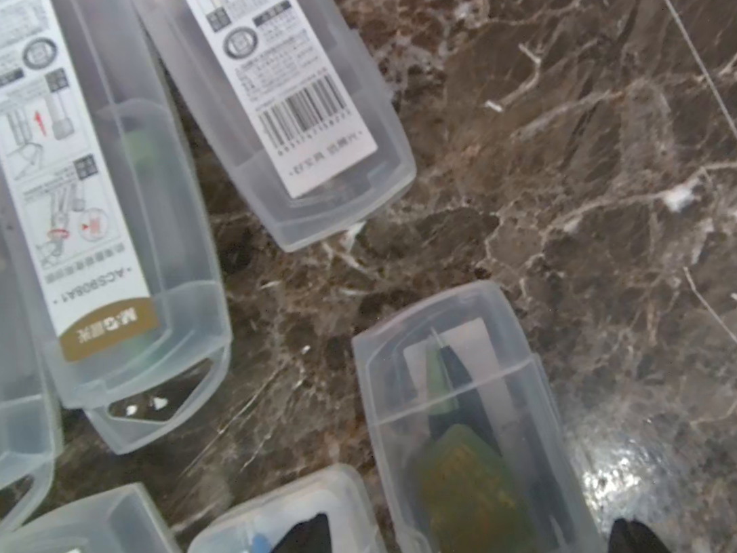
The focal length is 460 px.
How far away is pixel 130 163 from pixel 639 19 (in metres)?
0.146

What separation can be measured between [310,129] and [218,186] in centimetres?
3.9

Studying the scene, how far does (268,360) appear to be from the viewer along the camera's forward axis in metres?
0.137

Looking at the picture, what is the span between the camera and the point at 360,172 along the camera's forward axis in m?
0.118

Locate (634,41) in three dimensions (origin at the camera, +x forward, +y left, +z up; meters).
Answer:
(0.122, -0.079, 0.065)

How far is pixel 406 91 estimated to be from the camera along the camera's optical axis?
5.33 inches

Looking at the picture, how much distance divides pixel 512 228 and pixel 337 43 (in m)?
0.065

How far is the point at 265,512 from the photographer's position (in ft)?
0.400

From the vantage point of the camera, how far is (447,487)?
0.399ft

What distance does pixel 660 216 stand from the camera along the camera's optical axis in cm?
11.7

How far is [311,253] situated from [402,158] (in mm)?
38

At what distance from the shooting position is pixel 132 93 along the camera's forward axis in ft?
0.449

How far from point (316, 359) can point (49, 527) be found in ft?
0.230

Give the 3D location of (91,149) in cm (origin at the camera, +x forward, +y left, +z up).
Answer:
(13.2, 6.7, 3.0)

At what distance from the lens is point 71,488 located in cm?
14.6

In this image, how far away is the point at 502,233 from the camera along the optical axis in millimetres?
126

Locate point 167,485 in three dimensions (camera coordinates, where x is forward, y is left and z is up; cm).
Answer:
(14.1, 5.3, -5.4)

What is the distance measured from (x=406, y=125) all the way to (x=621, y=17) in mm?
71
